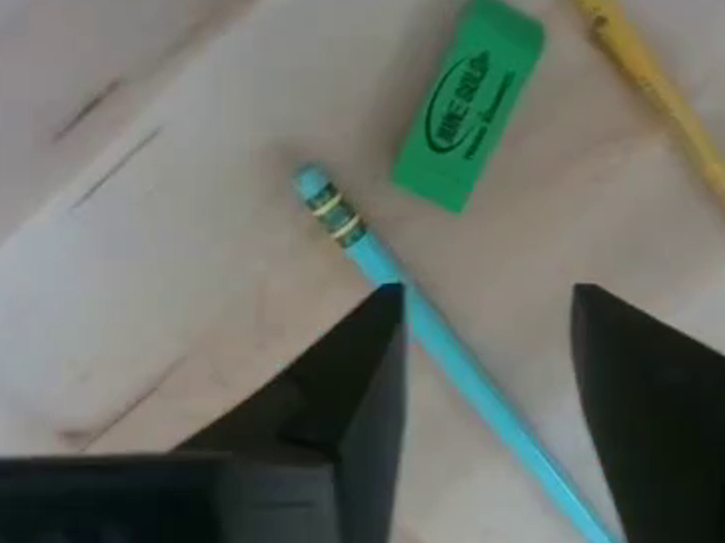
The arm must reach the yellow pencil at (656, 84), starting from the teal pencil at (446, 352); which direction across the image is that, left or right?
right
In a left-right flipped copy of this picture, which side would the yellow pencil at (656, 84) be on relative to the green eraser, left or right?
left
